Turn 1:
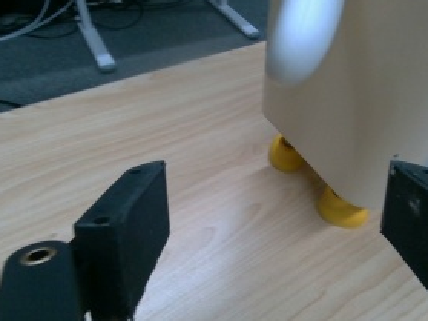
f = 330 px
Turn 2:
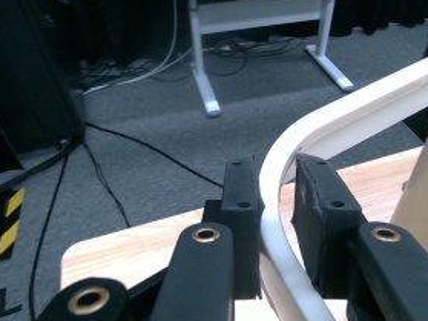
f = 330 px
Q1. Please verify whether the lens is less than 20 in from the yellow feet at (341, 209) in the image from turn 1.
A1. yep

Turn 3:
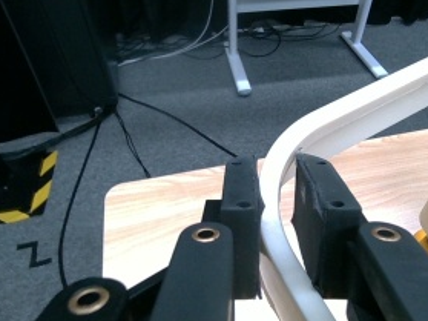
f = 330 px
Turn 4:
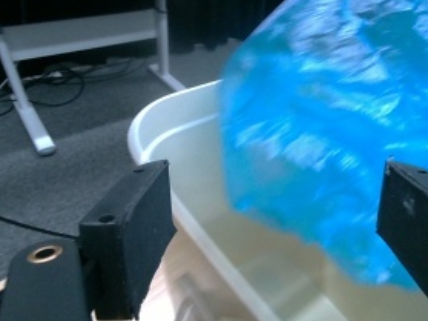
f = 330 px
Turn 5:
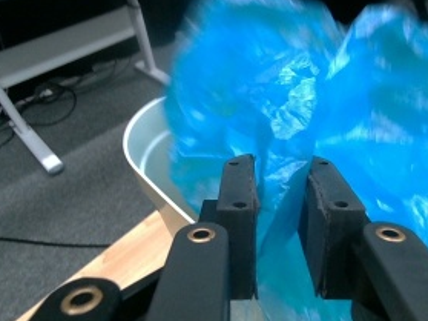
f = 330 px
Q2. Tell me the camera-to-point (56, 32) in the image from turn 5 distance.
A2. About 63.6 in.

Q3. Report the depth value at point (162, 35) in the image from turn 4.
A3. Depth: 73.2 in.

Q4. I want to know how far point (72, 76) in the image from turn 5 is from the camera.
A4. Roughly 80.0 in.

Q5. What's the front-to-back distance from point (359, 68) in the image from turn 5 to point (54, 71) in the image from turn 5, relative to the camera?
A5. Point (54, 71) in the image from turn 5 sits 72.3 in further back.

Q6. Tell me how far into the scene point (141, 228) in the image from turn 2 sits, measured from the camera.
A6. About 20.0 in from the camera.

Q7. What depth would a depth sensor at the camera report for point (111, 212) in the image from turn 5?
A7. 51.5 in, roughly.

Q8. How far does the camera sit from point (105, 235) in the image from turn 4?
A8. Around 2.6 in.

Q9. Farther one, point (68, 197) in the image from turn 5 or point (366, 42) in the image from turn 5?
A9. Point (68, 197) in the image from turn 5 sits farther back.

